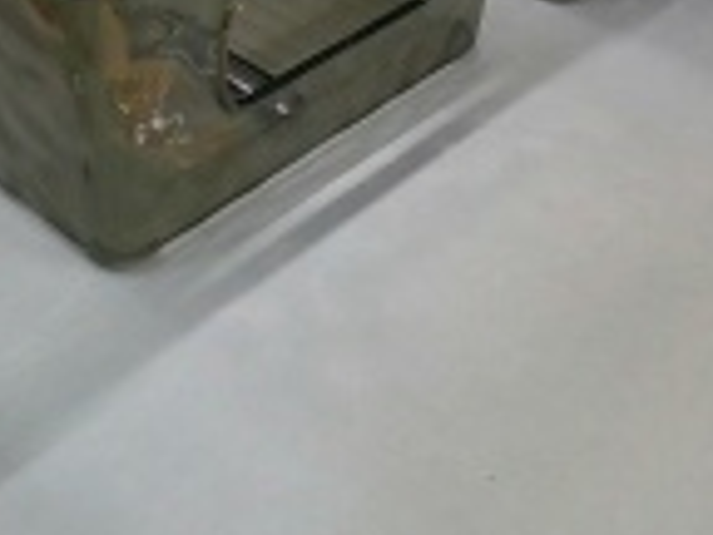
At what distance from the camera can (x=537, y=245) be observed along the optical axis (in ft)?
0.926

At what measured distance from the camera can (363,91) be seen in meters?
0.306

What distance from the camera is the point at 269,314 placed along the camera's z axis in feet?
0.841

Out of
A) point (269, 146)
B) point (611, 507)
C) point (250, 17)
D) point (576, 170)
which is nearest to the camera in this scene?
point (611, 507)

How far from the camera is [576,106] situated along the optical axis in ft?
1.076

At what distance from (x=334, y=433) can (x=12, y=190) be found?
0.359 feet

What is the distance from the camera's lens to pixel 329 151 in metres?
0.302

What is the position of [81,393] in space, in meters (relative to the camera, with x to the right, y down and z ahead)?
(-0.061, 0.028, 0.234)

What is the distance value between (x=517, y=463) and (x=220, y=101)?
10.7cm

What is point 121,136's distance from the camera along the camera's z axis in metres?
0.236

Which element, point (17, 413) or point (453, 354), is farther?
point (453, 354)

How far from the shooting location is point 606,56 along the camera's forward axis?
1.146 ft

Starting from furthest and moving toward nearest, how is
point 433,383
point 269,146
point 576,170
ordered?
point 576,170, point 269,146, point 433,383

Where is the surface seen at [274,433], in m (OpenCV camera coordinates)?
(-0.018, 0.036, 0.231)

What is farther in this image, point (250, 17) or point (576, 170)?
point (250, 17)

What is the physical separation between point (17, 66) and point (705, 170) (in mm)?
187

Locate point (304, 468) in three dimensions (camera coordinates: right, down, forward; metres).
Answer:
(-0.011, 0.043, 0.225)

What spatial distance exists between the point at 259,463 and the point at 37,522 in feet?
0.156

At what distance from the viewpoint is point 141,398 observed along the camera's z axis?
0.769 feet

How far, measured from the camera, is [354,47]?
11.36 inches

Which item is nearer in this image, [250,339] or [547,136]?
[250,339]

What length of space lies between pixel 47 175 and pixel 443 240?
0.330 feet

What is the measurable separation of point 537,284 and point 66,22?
12.8 centimetres
